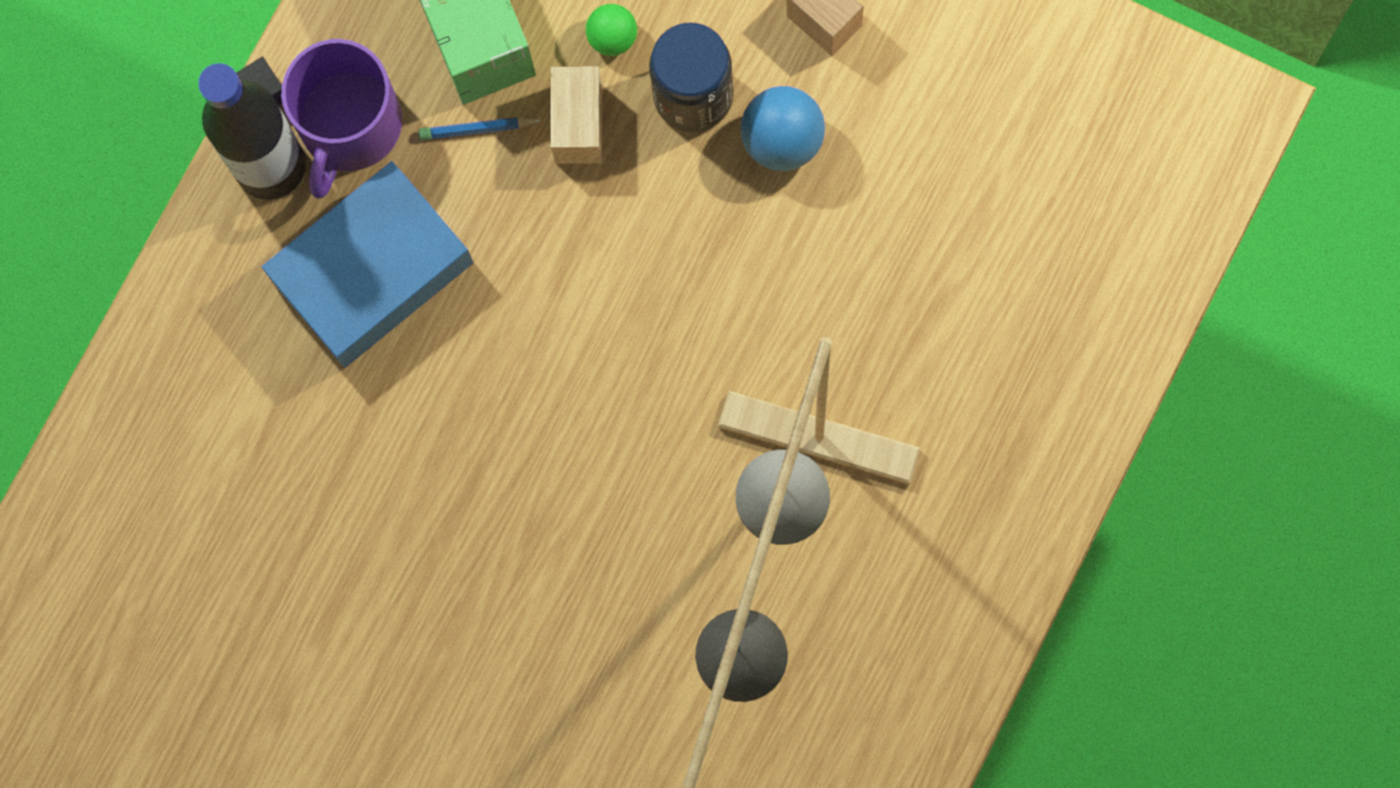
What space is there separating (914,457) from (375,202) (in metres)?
0.477

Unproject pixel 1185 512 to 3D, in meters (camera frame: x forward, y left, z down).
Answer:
(3.228, -0.518, 0.126)

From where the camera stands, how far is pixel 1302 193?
10.797ft

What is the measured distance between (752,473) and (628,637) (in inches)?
13.53

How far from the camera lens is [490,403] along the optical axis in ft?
8.010

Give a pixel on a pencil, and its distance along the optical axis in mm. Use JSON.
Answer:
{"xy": [474, 127], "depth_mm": 2476}

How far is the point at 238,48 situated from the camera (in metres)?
3.354

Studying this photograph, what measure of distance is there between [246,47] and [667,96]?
107.7cm

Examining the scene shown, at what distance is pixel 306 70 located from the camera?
244.6 centimetres

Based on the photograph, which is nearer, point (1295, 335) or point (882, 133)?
point (882, 133)

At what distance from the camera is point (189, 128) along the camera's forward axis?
3.338 meters

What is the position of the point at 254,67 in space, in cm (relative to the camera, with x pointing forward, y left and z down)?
(246.7, 36.3, -26.6)

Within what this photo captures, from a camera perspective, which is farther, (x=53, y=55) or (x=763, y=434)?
(x=53, y=55)

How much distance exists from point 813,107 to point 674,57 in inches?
4.82

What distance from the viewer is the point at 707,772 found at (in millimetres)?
2380

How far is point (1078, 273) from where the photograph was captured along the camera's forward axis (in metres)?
2.449

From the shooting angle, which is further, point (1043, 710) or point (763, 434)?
point (1043, 710)

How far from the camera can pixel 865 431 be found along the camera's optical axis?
7.936 ft

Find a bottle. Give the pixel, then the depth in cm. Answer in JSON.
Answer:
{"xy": [250, 134], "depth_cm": 232.5}
